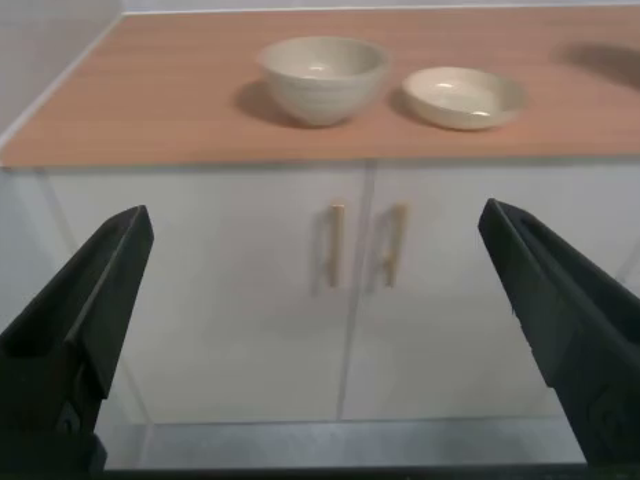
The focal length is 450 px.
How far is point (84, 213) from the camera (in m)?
0.539
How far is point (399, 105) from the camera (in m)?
0.564
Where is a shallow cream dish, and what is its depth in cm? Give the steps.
Location: (463, 96)
Opposite edges: (402, 94), (520, 103)
Size in pixels = √((520 − 402)² + (103 − 94)²) = 118 px
Physical size ≈ 14.6 cm
Depth = focal length × physical size ÷ size in pixels = 450 × 14.6 ÷ 118 = 55.7 cm
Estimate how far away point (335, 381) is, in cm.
82.7
